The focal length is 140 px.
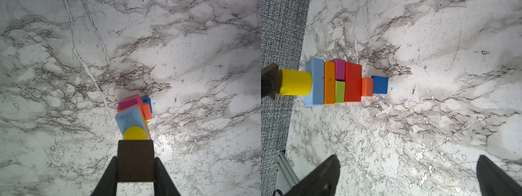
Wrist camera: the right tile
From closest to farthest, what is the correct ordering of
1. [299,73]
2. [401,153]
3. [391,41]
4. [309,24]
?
[299,73]
[401,153]
[391,41]
[309,24]

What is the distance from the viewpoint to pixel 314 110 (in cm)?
48.5

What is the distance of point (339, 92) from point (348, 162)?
0.190 meters

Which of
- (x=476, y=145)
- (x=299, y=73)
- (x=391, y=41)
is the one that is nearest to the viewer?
(x=476, y=145)

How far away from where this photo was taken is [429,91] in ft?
0.697

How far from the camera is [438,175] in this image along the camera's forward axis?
20.3 cm

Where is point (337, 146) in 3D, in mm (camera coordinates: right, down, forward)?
(-130, 110, 383)

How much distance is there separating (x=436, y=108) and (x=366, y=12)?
0.872ft

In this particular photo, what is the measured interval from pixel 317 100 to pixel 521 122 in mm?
245

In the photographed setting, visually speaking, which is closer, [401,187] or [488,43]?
[488,43]

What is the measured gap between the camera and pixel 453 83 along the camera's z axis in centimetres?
18.7

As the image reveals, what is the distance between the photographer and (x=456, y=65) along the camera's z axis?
0.185 metres

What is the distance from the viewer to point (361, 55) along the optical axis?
33.2 centimetres

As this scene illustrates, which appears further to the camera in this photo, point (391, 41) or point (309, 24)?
point (309, 24)

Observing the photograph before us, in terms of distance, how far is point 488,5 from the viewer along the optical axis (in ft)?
0.512

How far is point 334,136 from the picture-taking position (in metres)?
0.395

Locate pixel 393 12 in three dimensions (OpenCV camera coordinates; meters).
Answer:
(0.004, -0.159, 0.267)

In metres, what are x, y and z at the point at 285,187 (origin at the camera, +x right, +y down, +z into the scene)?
(-0.396, 0.312, 0.626)

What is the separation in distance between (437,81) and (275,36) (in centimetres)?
67.7

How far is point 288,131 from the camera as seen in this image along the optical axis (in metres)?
0.631

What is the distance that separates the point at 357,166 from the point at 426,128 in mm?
189

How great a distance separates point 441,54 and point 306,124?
497 mm
